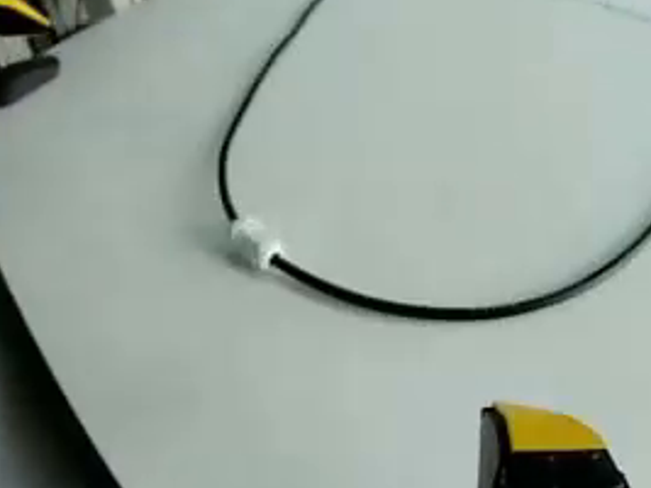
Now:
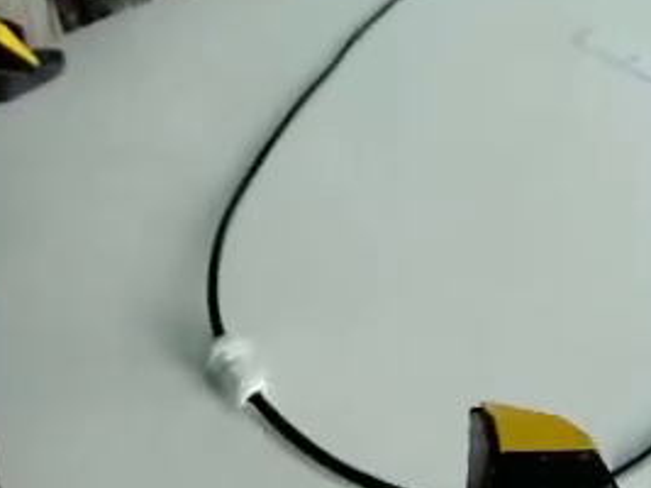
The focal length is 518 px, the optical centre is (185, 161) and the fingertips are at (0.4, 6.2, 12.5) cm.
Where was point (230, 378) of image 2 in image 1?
[250, 247]
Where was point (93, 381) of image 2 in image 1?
[131, 279]
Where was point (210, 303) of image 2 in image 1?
[223, 199]
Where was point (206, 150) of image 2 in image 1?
[198, 102]
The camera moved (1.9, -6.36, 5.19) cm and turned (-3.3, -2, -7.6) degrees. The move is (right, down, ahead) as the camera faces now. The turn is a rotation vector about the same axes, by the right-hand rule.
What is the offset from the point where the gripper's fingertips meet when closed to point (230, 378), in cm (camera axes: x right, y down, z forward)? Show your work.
In image 1: (250, 247)
Lens distortion: too large to triangulate
Depth by eye: about 21.8 cm
Right of the camera: about 2.0 cm
Down from the camera: about 9.8 cm
Offset = (right, down, depth) - fingertips = (2.0, 9.8, 21.8) - (0.4, 6.2, 12.5) = (1.6, 3.6, 9.3) cm
Would the fingertips close on that exact spot? no
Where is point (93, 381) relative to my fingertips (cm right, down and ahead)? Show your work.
In image 1: (131, 279)
Lens distortion: too large to triangulate
Depth by eye: about 24.3 cm
Right of the camera: about -4.7 cm
Down from the camera: about 11.2 cm
Offset = (right, down, depth) - fingertips = (-4.7, 11.2, 24.3) - (0.4, 6.2, 12.5) = (-5.1, 5.0, 11.8) cm
Would the fingertips close on that exact spot? no
